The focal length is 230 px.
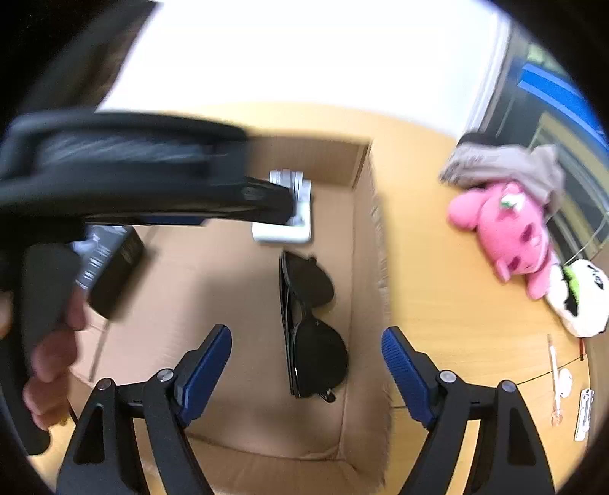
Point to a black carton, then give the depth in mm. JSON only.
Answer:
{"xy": [110, 267], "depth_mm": 181}

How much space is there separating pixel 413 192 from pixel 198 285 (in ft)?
1.177

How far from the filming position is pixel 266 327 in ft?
0.675

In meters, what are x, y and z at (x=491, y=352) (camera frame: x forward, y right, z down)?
(0.203, 0.225, 0.108)

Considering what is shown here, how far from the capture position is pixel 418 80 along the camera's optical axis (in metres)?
0.517

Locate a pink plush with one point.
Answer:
[510, 232]

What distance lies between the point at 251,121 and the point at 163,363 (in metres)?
0.550

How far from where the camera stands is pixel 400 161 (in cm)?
42.9

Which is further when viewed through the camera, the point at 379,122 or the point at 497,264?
the point at 379,122

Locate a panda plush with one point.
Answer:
(579,301)

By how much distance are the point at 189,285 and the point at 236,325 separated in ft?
0.225

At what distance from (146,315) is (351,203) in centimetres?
29.0

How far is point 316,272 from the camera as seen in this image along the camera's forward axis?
0.746 ft

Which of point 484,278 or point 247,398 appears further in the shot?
point 484,278

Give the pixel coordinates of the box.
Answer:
[365,236]

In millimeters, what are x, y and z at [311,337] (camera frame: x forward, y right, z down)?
(175, 4, 57)

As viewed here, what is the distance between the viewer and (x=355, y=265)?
242 mm

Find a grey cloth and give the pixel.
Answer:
(506, 164)

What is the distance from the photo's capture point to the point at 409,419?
16.5 centimetres

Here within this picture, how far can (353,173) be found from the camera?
30.4 centimetres

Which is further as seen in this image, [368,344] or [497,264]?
[497,264]

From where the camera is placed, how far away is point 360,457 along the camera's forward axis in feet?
0.373
